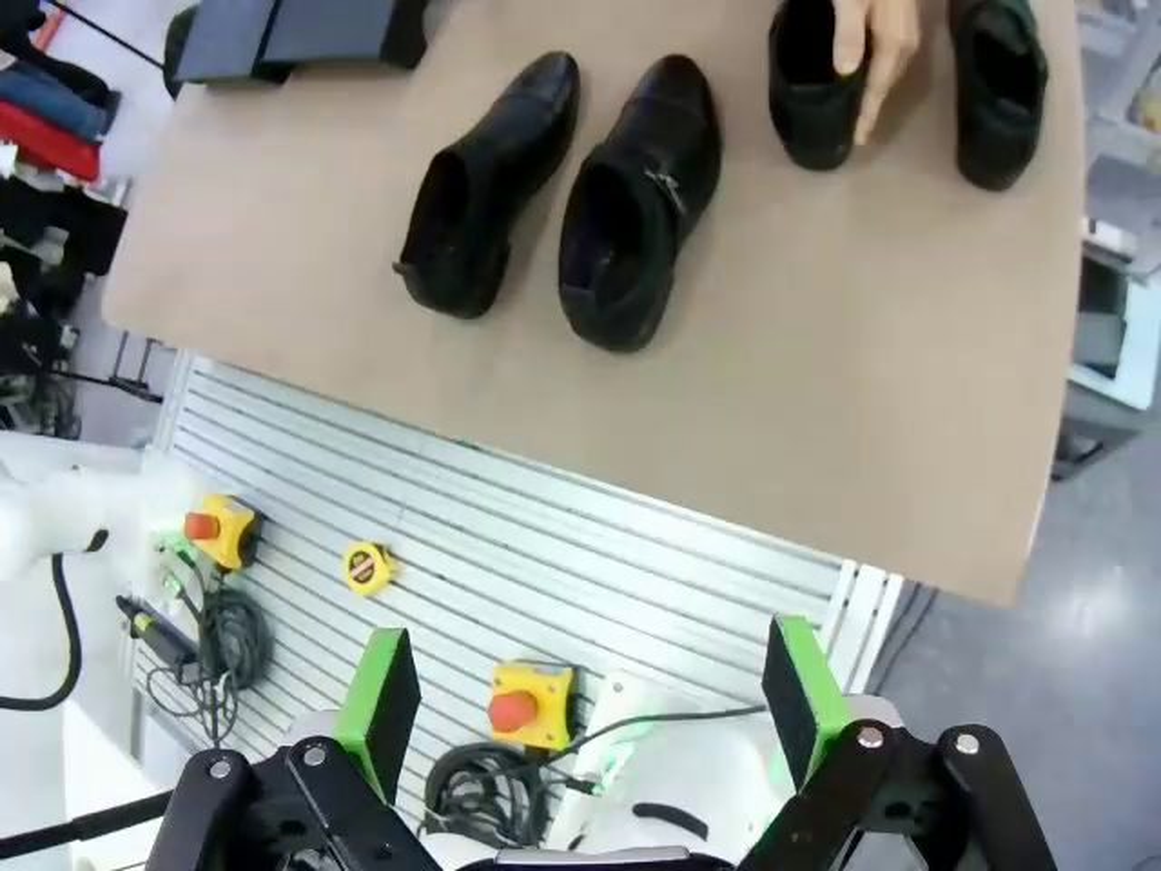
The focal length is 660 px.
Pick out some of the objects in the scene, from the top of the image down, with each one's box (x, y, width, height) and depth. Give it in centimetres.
black box: [263, 0, 165, 69]; 53.4 cm
black box: [176, 0, 116, 83]; 62.4 cm
yellow tape measure: [343, 541, 54, 56]; 72.2 cm
coiled black cable: [145, 559, 127, 189]; 79.4 cm
coiled black cable: [421, 742, 127, 107]; 64.6 cm

